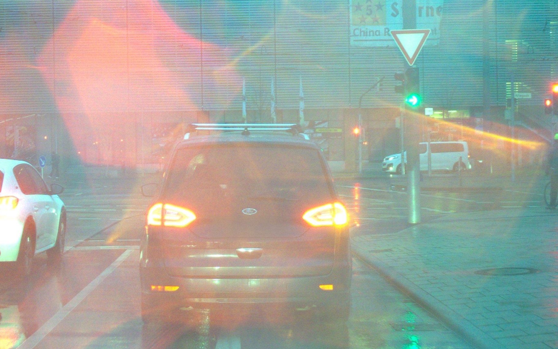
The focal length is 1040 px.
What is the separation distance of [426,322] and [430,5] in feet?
227

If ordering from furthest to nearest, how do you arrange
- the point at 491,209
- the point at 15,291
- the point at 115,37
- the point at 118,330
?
1. the point at 115,37
2. the point at 491,209
3. the point at 15,291
4. the point at 118,330

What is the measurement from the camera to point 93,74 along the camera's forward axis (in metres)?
75.8

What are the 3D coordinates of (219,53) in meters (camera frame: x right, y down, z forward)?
(-4.35, -8.71, 75.70)

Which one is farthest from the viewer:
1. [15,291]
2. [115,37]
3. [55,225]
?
[115,37]

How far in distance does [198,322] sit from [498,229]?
1170cm

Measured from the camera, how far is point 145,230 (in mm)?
8233

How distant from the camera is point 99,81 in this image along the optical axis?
75.8m

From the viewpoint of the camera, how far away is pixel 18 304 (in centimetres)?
1217

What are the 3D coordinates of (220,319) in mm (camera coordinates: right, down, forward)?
(-460, 1131, 8223)

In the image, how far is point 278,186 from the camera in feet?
27.3

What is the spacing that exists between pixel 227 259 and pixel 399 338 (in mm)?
1484

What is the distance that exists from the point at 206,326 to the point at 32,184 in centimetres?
493

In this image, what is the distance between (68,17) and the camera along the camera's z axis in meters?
75.8

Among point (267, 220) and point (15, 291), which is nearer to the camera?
point (267, 220)

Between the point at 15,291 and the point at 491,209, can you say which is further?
the point at 491,209

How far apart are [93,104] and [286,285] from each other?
69170 mm

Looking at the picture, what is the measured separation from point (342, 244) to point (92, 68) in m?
69.4

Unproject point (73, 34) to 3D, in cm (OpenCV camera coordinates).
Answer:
(-1495, -1012, 7578)

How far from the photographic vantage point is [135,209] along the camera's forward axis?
828 centimetres

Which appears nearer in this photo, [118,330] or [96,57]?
[118,330]

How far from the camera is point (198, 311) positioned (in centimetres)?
818

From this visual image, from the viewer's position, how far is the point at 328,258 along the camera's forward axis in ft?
27.3
